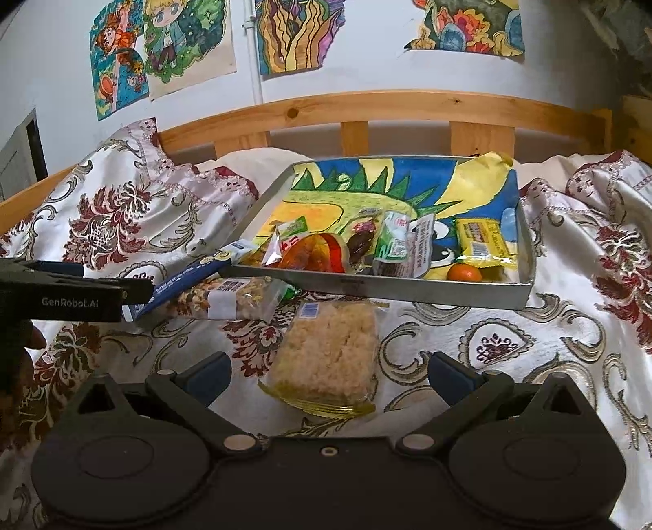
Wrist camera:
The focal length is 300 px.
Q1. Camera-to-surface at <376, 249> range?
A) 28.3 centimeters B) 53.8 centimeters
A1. A) 28.3 centimeters

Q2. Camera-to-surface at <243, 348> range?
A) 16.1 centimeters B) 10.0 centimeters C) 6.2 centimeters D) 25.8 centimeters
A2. D) 25.8 centimeters

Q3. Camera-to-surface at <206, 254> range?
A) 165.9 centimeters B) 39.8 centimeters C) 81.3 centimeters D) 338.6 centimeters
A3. B) 39.8 centimeters

